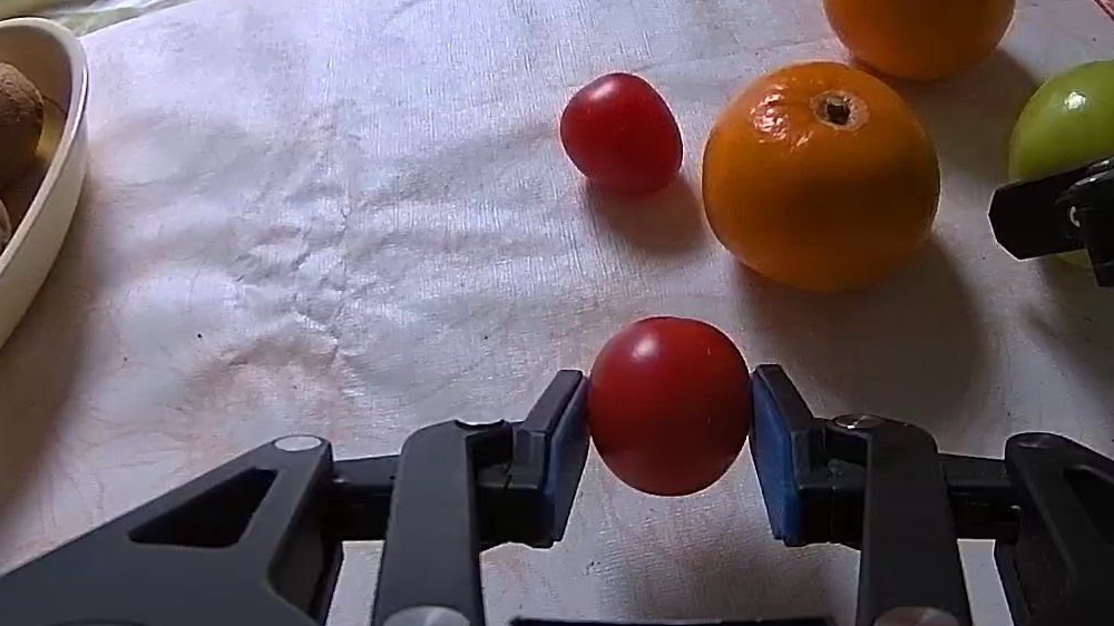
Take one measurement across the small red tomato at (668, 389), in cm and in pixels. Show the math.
Actual size: about 3.1 cm
Opposite edges: (668, 318), (668, 495)
Size in the image = 495 - 318 = 177 px
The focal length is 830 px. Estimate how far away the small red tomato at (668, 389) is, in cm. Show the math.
Distance = focal length * actual size / size in the image = 830 * 3.1 / 177 = 14.5 cm
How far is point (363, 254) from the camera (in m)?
0.221
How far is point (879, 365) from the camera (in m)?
0.195
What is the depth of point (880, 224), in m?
0.186
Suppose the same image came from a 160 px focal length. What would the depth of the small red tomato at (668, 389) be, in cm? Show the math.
Distance = focal length * actual size / size in the image = 160 * 3.1 / 177 = 2.8 cm
